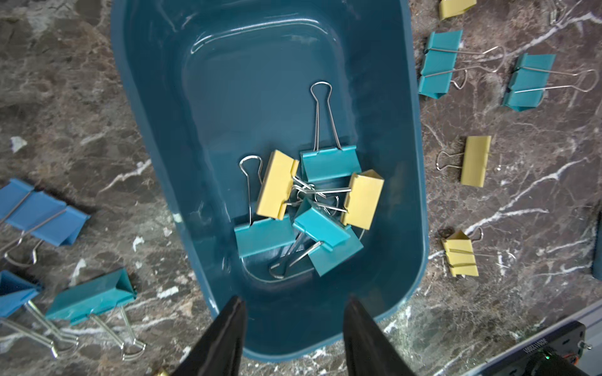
**Question:** Could you estimate how far the storage box at (146, 113) is from the camera? Roughly is fine. Spell it out.
**Answer:** eleven centimetres

**Question:** Checking: how far is the point at (319, 27) from my camera right now? Roughly is fine. Spell it out.
**Answer:** seventeen centimetres

**Question:** From this vantage point, how far off is the point at (54, 179)? Roughly is fine. Spell it out.
**Answer:** sixteen centimetres

**Question:** What distance separates the binder clips at (276, 185) from the camera? Roughly is fine. Spell it out.
**Answer:** seventeen centimetres

**Question:** Depth comparison between the point at (198, 166) and the point at (135, 359): which is farther?
**Answer:** the point at (135, 359)

**Question:** Let me check the distance from the binder clips at (276, 185) to the storage box at (146, 113). Roughly is fine. Spell it out.
**Answer:** ten centimetres

